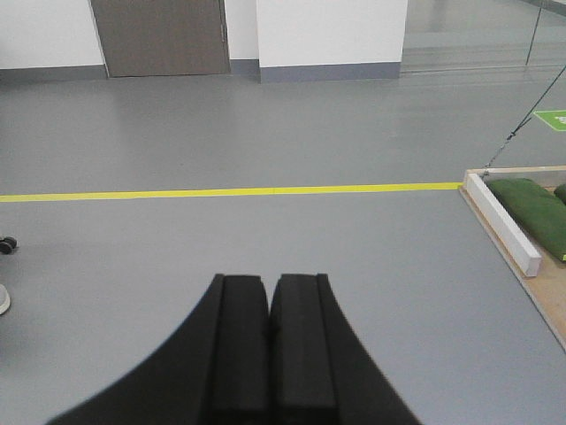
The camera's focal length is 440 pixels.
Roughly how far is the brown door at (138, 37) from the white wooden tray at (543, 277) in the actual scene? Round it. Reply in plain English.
Roughly 2.88 m.
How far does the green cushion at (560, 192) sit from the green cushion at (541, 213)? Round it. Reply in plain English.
0.25 m
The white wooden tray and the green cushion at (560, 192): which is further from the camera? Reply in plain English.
That would be the green cushion.
